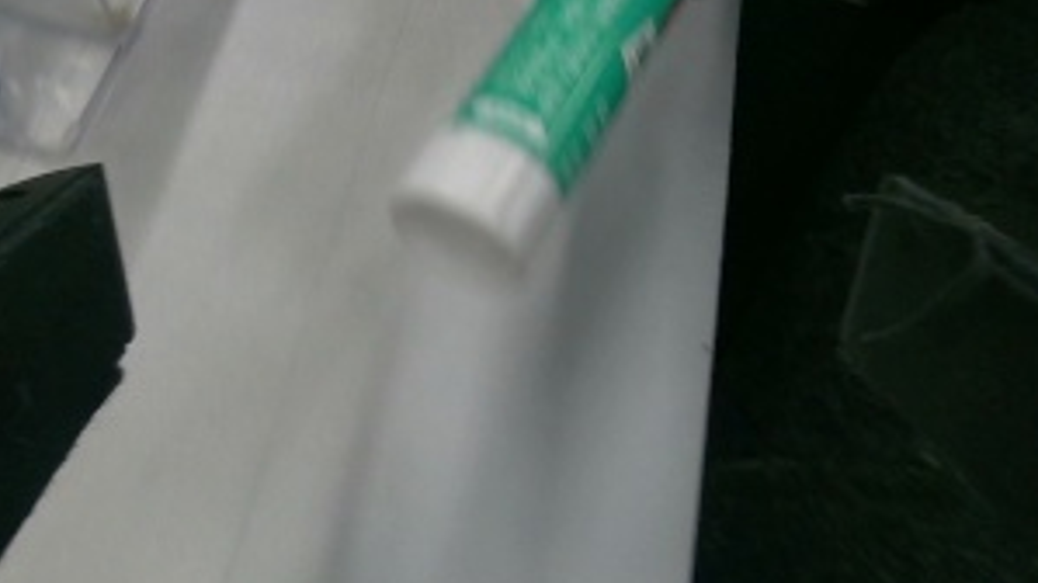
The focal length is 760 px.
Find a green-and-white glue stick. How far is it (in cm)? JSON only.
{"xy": [484, 189], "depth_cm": 11.2}
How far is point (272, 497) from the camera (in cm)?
18.3
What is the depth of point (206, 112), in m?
0.223
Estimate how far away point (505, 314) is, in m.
0.206
